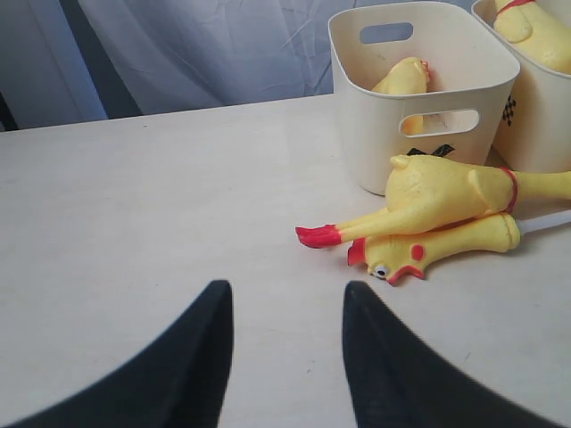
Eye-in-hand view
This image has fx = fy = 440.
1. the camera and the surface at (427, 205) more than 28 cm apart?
yes
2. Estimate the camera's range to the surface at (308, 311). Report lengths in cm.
approximately 42.4 cm
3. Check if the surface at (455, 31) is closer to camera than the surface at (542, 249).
no
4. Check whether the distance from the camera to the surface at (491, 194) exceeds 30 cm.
yes
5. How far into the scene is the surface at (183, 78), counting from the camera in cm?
approximately 97.4 cm
